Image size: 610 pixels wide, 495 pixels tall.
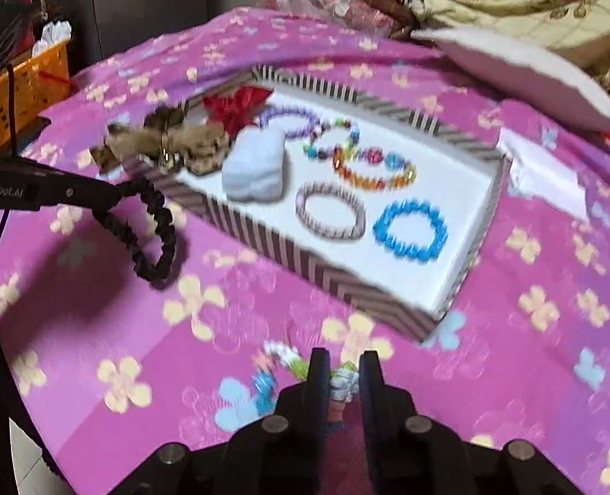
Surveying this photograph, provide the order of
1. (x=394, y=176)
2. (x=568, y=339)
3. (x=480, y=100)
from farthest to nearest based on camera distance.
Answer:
(x=480, y=100) → (x=394, y=176) → (x=568, y=339)

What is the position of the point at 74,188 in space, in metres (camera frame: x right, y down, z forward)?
(-0.142, -0.038, 0.168)

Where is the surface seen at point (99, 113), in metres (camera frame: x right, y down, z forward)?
(-0.319, -0.210, 0.414)

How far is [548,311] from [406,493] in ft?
0.760

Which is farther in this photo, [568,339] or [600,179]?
[600,179]

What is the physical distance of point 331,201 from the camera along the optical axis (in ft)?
0.919

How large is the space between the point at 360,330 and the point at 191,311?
0.369 feet

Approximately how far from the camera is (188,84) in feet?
1.480

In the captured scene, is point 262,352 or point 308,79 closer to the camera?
point 262,352

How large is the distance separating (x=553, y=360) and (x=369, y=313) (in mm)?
148

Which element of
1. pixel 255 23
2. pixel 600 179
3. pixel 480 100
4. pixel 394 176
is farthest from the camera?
pixel 255 23

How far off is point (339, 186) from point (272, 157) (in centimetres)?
7.1

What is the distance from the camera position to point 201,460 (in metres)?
0.067

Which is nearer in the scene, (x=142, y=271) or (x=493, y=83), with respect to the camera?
(x=142, y=271)

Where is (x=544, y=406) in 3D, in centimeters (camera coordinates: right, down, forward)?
(16.1, 10.6, 16.4)

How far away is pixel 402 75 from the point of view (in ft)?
1.589

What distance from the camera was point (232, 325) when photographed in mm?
208

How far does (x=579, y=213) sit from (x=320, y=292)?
0.328m

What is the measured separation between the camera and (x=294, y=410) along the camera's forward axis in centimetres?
8.2

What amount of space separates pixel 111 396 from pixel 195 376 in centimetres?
6.1

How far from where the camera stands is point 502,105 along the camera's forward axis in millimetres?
450

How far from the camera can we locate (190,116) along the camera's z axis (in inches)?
14.02

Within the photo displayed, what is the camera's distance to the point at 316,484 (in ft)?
0.198
